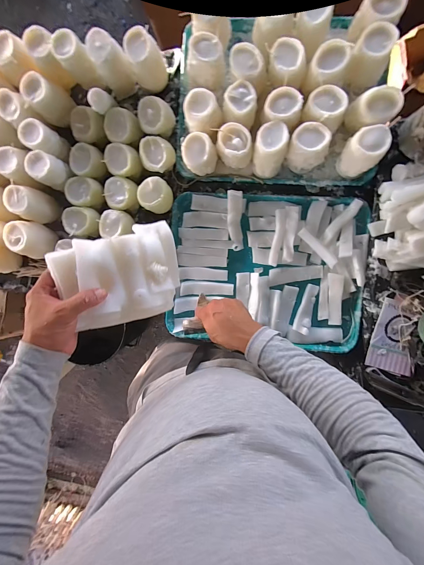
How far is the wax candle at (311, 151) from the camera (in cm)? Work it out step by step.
Edge pixels: (308, 121), (308, 172)
Actual span ≈ 10.4 cm
Apparent span = 172 - 121 = 51 px
Focal length ≈ 260 px
Distance = focal length · actual span / apparent span = 260 · 10.4 / 51 = 53.0 cm
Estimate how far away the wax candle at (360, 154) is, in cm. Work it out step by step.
Edge pixels: (338, 173), (390, 128)
Actual span ≈ 13.8 cm
Apparent span = √((390 - 338)² + (173 - 128)²) = 69 px
Distance = focal length · actual span / apparent span = 260 · 13.8 / 69 = 52.0 cm
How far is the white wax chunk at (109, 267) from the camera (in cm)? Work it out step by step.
Edge pixels: (57, 291), (178, 263)
Actual span ≈ 18.1 cm
Apparent span = √((178 - 57)² + (291 - 263)²) = 124 px
Distance = focal length · actual span / apparent span = 260 · 18.1 / 124 = 38.0 cm
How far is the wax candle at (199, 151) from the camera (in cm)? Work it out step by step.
Edge pixels: (199, 131), (199, 176)
Actual span ≈ 9.5 cm
Apparent span = 176 - 131 = 45 px
Distance = focal length · actual span / apparent span = 260 · 9.5 / 45 = 54.9 cm
